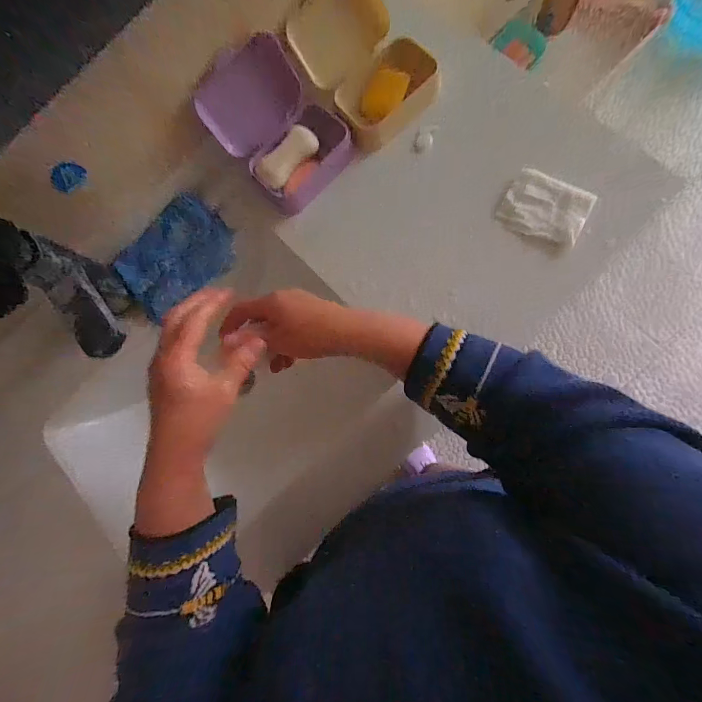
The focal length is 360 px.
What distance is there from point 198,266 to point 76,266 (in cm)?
13.8

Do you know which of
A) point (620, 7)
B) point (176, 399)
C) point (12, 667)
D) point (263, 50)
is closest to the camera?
point (176, 399)

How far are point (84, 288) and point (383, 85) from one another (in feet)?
1.46

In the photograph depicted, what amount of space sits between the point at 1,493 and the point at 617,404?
86.3cm

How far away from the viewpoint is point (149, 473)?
273mm

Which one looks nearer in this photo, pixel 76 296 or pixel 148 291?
pixel 76 296

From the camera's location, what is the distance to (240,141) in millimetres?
471

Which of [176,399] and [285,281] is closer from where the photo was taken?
[176,399]

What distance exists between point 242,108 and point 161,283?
25.4 cm

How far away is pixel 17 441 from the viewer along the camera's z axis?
621 millimetres

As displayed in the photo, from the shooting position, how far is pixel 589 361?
117.3cm

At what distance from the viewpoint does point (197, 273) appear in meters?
0.50

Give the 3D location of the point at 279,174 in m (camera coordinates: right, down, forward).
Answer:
(-0.096, -0.238, 0.480)

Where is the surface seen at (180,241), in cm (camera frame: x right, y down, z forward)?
(-24.0, -15.4, 50.1)

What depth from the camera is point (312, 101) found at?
18.59 inches

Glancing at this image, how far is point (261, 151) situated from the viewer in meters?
0.48

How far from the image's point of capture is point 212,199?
50.0cm

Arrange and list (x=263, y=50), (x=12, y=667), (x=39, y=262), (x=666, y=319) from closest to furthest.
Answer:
(x=39, y=262) → (x=263, y=50) → (x=12, y=667) → (x=666, y=319)

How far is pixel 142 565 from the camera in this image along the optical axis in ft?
0.88

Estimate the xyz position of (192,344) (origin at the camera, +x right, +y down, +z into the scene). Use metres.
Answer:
(-0.127, -0.005, 0.284)

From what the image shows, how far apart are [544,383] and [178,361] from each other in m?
0.28

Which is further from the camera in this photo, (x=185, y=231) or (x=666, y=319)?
(x=666, y=319)

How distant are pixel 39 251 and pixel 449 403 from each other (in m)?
0.44
